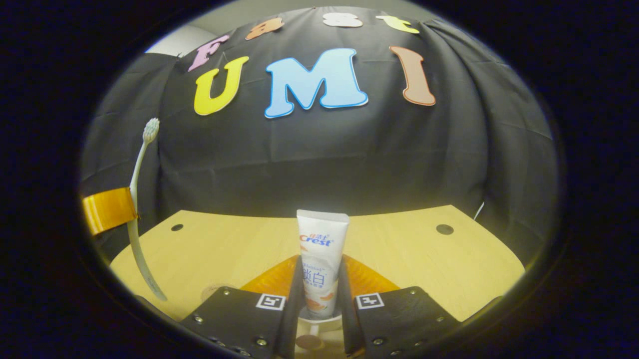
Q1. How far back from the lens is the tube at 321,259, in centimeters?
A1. Somewhere near 11.4 cm.

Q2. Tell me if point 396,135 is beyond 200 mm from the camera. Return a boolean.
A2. true

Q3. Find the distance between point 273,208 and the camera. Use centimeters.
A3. Depth: 56.8 cm.

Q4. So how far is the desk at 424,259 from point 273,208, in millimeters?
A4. 513 mm or so.

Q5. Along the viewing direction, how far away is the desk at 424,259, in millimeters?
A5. Depth: 245 mm.

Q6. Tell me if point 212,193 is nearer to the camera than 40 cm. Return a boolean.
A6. false

